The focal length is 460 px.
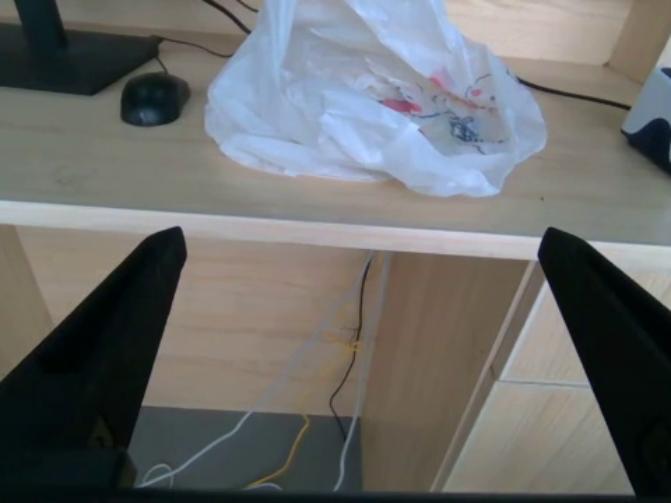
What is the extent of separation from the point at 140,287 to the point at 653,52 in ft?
2.29

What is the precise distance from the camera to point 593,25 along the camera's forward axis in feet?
2.16

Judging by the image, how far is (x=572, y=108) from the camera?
1.663ft

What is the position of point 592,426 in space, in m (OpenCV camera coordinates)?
(0.239, 0.164, 0.418)

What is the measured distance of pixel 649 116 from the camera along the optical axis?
16.15 inches

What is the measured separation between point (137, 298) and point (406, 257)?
0.64 m

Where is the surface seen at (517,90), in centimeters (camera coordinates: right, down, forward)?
(16.9, -15.0, 42.3)

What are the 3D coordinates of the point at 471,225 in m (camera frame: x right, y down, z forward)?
(0.086, -0.016, 0.290)

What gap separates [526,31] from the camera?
0.67 meters

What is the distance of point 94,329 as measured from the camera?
0.08 meters

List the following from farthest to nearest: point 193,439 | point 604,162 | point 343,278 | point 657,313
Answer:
point 193,439
point 343,278
point 604,162
point 657,313

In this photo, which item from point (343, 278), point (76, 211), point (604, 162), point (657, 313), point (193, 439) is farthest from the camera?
point (193, 439)

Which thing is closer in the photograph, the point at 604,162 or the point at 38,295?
the point at 604,162

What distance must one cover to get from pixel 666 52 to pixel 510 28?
20.2 cm

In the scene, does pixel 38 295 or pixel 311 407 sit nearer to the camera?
pixel 38 295

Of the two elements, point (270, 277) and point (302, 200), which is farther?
point (270, 277)

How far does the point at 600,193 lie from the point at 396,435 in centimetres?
51.7

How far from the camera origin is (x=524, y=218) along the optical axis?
0.30m

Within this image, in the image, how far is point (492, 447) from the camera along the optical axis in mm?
438

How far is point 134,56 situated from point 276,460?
2.860ft

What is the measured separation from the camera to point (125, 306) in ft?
0.29

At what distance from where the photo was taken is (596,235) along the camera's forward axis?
0.30 m

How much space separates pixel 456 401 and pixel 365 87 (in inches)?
13.75
